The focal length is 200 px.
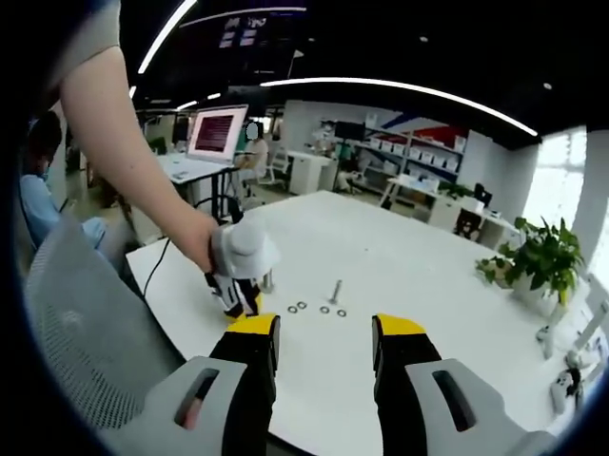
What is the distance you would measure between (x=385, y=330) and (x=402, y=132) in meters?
5.643

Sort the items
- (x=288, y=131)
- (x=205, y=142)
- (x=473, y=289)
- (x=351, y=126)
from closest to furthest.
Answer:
(x=473, y=289), (x=205, y=142), (x=351, y=126), (x=288, y=131)

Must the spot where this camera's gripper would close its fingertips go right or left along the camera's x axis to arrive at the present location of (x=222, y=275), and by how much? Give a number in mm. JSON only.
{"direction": "left", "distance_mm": 139}

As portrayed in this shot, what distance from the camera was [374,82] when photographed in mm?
3308

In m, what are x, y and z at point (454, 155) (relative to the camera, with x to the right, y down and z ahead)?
(3.365, -1.796, 3.969)

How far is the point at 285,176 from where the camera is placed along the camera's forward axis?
3.913 metres

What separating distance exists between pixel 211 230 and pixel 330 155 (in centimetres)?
446.9

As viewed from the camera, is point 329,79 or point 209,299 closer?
point 209,299

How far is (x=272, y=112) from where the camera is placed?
580.4 centimetres

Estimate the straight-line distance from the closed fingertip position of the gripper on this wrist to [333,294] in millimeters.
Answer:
288

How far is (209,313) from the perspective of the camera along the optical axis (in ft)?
1.015

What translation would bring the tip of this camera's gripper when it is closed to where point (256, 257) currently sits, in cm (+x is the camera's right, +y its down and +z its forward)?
(-8.2, -2.1, 8.9)

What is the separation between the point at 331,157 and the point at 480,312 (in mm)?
4270

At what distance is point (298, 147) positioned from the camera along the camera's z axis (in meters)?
6.028

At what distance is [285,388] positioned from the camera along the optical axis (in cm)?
21.7

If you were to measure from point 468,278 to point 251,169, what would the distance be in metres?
2.466

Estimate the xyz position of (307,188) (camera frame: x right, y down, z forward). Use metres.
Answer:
(-0.213, -0.708, 3.645)

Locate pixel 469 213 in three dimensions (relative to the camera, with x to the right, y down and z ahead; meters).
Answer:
(2.756, -0.255, 2.944)

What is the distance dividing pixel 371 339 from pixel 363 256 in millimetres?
313

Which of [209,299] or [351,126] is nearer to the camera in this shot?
[209,299]

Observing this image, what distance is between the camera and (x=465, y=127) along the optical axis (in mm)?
3716

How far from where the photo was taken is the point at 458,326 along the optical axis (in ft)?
1.176

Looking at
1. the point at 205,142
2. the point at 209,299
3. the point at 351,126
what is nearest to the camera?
the point at 209,299

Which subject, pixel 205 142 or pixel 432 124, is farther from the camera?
pixel 432 124

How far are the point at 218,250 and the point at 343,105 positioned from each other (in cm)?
613.2

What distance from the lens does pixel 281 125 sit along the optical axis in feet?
19.556

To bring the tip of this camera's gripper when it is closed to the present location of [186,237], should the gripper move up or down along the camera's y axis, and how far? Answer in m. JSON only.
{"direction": "up", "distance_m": 0.042}
